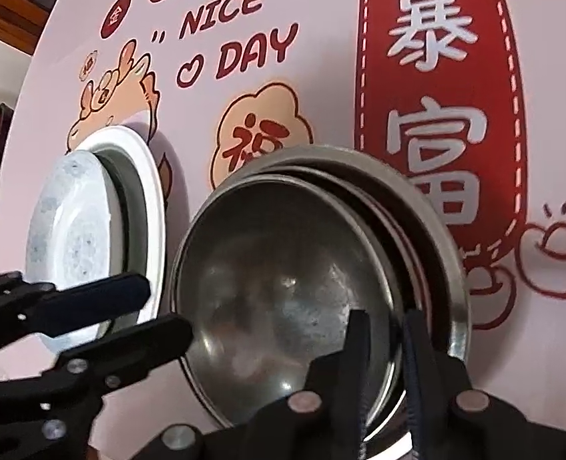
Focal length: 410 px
Q1. Which one is more in the foreground, the surface at (257, 57) or the surface at (333, 191)?
A1. surface at (333, 191)

Q2. In the actual world, the surface at (456, 25) is how far from the surface at (354, 118), in cm? Digits only.
A2. 8.5

Q3. The surface at (354, 118) and the surface at (286, 6): which is further from the camera?
A3. surface at (286, 6)

Q4. I want to know how far the surface at (488, 113) is from the camera. [cm] Digits only.
A4. 18.7

Q5. Please give distance of the surface at (257, 57) from the surface at (488, 113). [cm] Digits only.
A5. 17.1

Q6. Estimate how far from the lens the surface at (456, 25) is. [cm] Digits only.
A6. 20.3

Q7. If I'm looking through this camera, how far away is the surface at (76, 187), in cm? Digits only.
A7. 35.3

